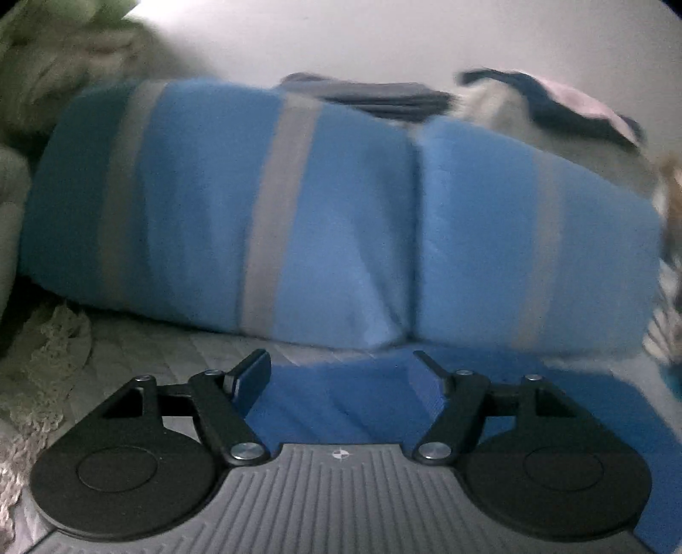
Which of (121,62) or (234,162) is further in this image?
(121,62)

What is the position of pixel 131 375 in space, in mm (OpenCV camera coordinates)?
(-229, 100, 281)

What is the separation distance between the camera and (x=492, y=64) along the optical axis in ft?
1.843

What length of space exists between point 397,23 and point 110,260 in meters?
0.743

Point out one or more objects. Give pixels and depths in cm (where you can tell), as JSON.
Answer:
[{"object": "lace-edged cloth", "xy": [47, 362]}, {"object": "dark blue garment", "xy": [341, 396]}, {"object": "grey quilted bed cover", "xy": [171, 350], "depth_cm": 33.4}]

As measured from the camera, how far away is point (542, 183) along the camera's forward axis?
0.392m

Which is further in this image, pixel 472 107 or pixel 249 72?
pixel 249 72

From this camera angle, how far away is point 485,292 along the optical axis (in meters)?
0.411

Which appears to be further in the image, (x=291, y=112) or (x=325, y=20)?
(x=325, y=20)

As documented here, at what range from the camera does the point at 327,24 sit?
546 mm

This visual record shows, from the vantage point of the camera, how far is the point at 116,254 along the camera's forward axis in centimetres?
32.7

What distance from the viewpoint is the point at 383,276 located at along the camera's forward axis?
0.388m

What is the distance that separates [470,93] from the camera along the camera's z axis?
47.1cm

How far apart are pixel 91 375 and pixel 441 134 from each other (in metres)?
0.542

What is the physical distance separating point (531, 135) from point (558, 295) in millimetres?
313

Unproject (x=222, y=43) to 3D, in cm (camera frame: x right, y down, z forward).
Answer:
(-28.5, -58.3, 56.2)

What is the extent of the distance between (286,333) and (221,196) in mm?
186

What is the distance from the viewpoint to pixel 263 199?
0.351 meters
